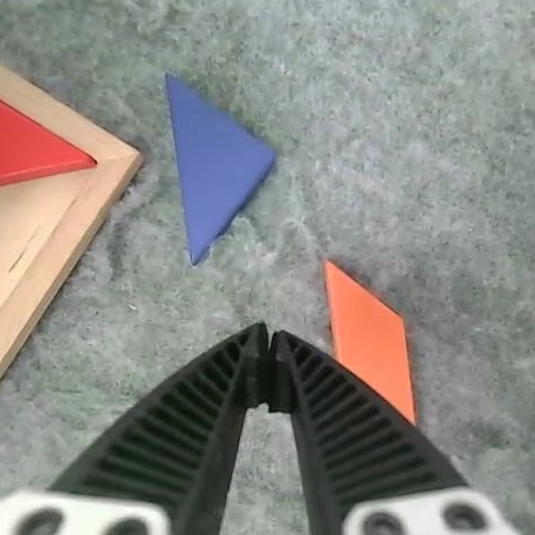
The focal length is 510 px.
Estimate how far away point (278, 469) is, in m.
0.19
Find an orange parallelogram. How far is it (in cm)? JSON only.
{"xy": [369, 342], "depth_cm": 18.4}
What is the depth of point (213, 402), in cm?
10.3
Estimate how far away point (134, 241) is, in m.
0.18
